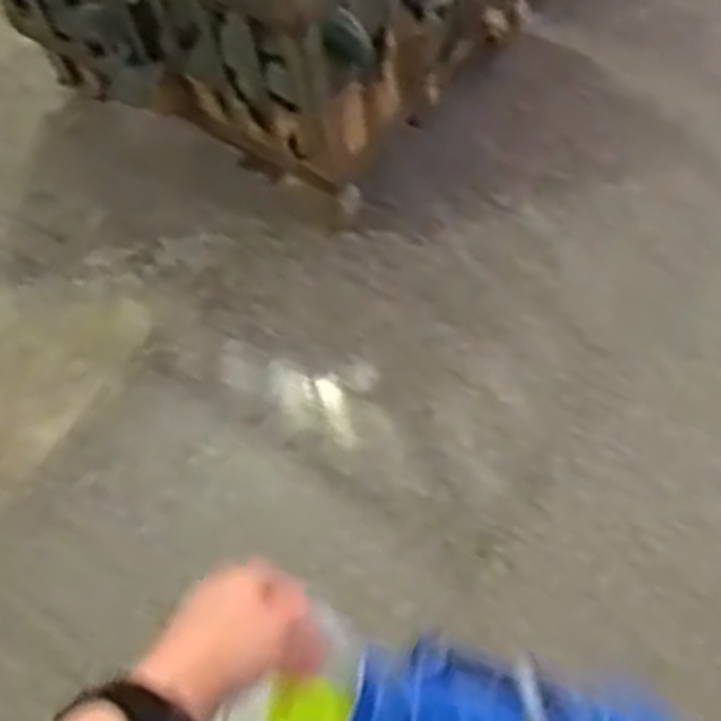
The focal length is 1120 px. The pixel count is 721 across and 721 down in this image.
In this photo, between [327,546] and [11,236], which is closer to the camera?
[327,546]

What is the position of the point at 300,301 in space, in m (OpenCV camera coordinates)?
(-0.089, -0.090, 1.704)

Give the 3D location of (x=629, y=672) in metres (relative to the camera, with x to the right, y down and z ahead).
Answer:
(0.331, 0.380, 1.396)

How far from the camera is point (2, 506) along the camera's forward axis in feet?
5.130

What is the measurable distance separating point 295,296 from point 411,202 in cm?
23.3

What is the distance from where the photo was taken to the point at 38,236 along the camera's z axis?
6.138 feet

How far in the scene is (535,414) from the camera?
1.555 meters

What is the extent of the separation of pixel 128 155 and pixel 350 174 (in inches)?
17.28

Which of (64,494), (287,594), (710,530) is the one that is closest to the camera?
(287,594)

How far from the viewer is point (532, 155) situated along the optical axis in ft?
5.714

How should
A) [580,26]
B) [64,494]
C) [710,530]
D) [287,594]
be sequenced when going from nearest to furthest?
[287,594] < [710,530] < [64,494] < [580,26]

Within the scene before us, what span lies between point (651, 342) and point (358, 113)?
51.6 centimetres

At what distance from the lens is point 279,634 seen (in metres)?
0.599

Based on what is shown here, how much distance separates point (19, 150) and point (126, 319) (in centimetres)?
53.6

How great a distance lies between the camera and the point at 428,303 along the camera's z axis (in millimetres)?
1645

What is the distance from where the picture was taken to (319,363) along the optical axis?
1.637m

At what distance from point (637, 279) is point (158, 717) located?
1171mm

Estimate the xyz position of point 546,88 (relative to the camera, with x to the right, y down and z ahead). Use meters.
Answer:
(0.291, -0.427, 1.708)

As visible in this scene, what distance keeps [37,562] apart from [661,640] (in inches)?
31.60

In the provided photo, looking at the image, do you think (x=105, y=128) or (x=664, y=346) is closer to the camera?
(x=664, y=346)

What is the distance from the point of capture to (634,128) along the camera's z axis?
1.705 m

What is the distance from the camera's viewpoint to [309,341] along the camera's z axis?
1.658 m

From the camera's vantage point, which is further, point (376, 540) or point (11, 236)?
point (11, 236)
